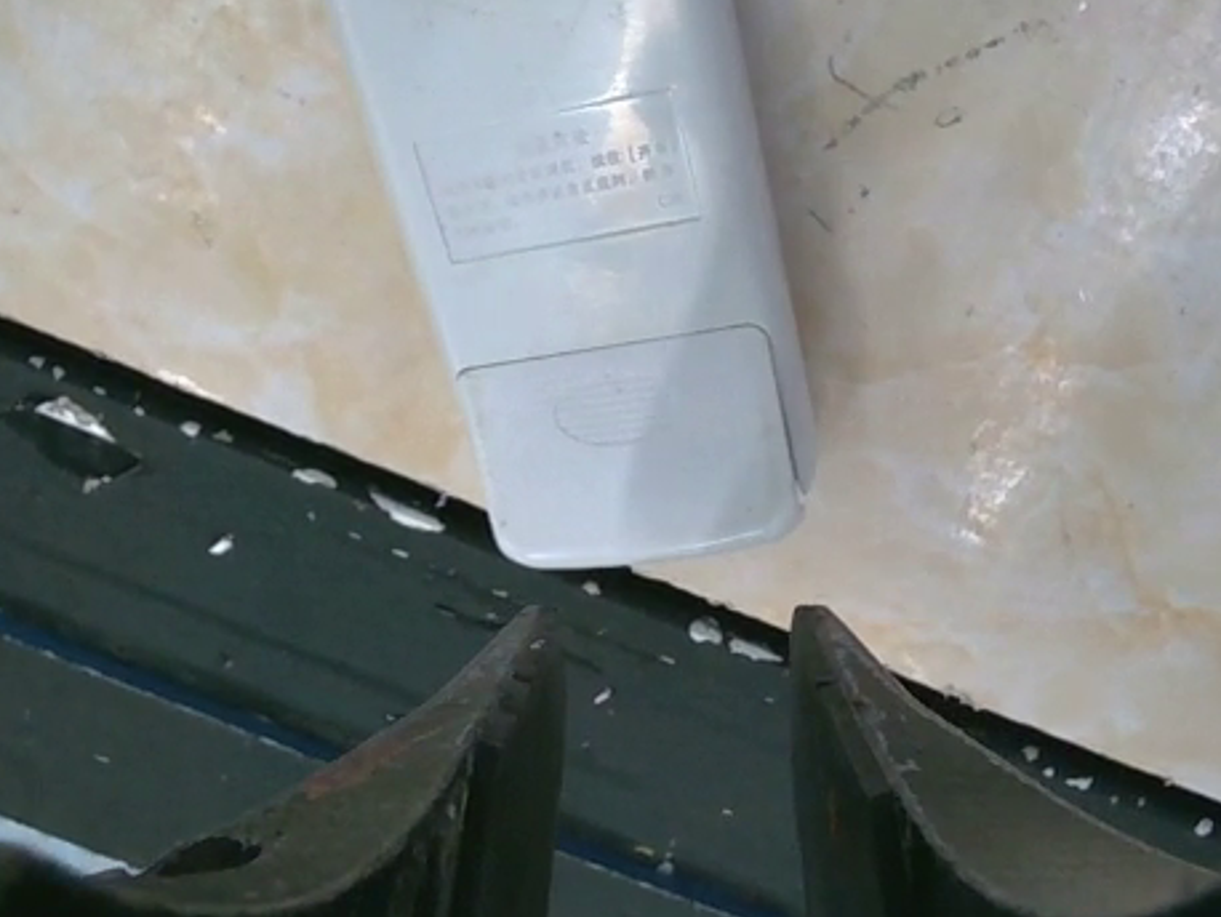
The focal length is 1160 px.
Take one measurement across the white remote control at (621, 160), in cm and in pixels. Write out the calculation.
Physical size ≈ 5.2 cm
Endpoints: (395, 205), (754, 135)
Size in the image = √((754 − 395)² + (205 − 135)²) = 366 px
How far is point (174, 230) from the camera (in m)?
0.192
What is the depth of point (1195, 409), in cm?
18.0
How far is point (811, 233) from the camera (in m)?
0.176
